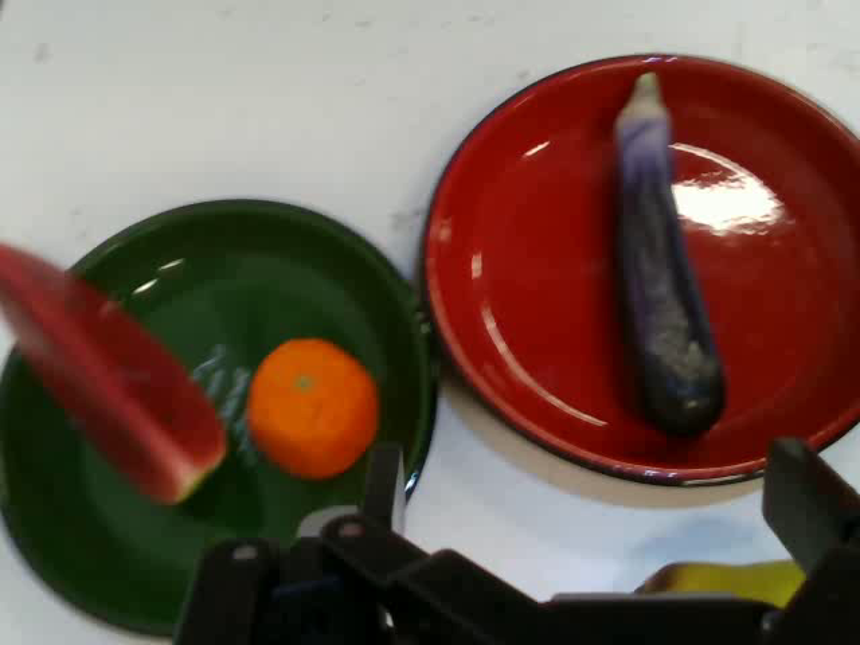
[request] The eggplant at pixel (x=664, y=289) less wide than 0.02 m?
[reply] No
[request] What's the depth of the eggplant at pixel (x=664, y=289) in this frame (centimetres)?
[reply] Roughly 39.6 cm
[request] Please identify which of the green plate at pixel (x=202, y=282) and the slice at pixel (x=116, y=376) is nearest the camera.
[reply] The slice
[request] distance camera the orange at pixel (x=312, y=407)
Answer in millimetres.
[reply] Roughly 379 mm
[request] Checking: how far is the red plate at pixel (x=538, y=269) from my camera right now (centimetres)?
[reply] Roughly 44.6 cm
